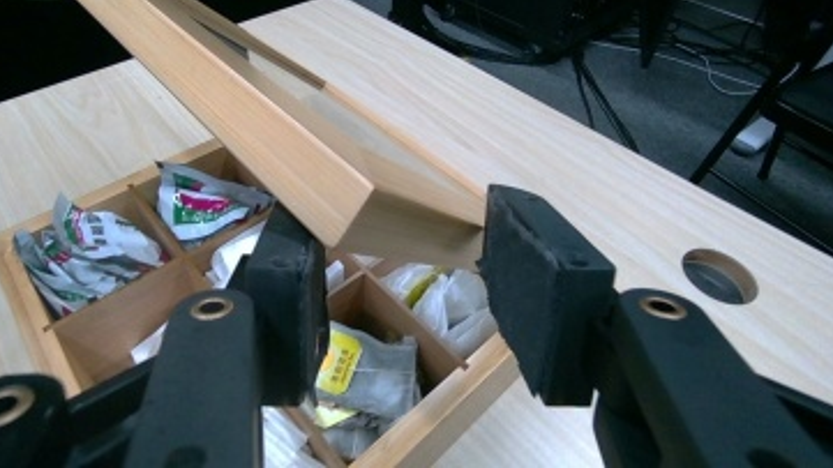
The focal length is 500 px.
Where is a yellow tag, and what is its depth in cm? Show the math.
Location: (333, 381)
Edge pixels: (330, 393), (348, 336)
Size in pixels = √((348 - 330)² + (393 - 336)²) = 60 px
Actual size ≈ 2.8 cm
Depth = focal length · actual size / size in pixels = 500 · 2.8 / 60 = 23.3 cm
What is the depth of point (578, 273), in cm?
7.0
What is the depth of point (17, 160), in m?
0.428
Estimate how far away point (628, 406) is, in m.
0.066
